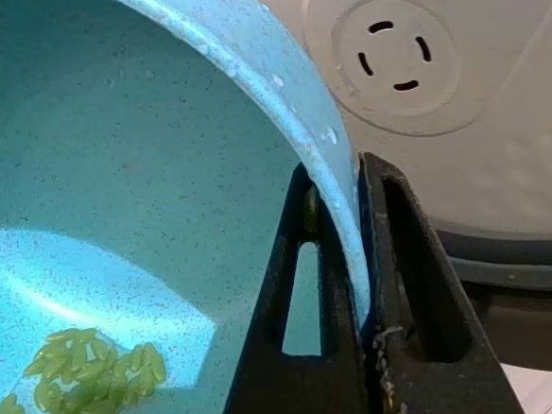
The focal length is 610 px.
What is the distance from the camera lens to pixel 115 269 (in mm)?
187

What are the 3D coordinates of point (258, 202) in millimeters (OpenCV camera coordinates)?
(-5, -1, 166)

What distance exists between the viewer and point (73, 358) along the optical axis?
0.585 feet

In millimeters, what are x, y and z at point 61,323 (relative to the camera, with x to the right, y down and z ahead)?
(-64, 35, 184)

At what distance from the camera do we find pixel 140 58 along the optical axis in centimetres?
15.3

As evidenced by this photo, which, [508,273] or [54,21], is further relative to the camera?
[508,273]

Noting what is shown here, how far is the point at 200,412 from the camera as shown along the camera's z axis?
0.169m

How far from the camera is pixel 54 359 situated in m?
0.177

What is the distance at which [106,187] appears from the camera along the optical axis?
0.178 meters

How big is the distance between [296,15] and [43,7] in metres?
0.083

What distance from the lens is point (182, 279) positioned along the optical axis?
185mm

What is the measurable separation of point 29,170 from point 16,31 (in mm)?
43

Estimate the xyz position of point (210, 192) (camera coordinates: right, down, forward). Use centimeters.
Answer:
(-1.8, -0.4, 17.1)

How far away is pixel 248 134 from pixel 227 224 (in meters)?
0.030

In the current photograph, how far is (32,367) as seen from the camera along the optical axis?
0.175 m

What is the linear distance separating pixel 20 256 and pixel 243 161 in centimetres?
7.6

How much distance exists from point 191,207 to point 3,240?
0.188ft

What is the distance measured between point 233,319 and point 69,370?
4.9 cm

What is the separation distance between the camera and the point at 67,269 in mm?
186
